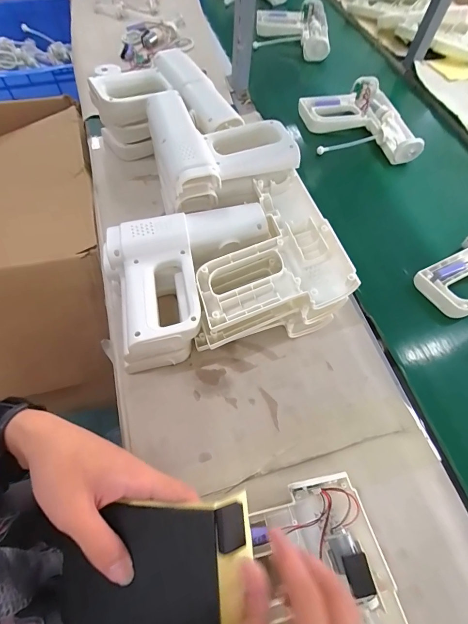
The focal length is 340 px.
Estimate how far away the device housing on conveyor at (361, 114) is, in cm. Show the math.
Edge pixels: (298, 100), (423, 149)
True span ≈ 26.6 cm
Span in the image = √((423 - 298)² + (149 - 100)²) = 134 px
Distance = focal length × true span / span in the image = 340 × 26.6 / 134 = 67.5 cm
